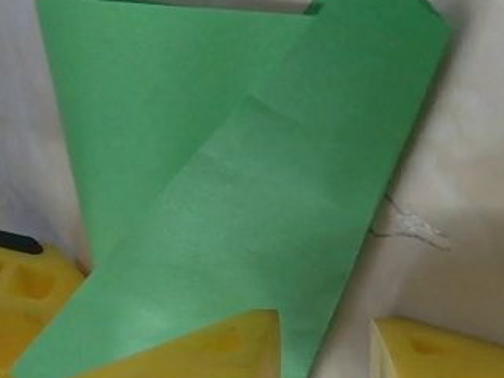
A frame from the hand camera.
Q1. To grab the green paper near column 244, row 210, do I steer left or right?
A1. Left

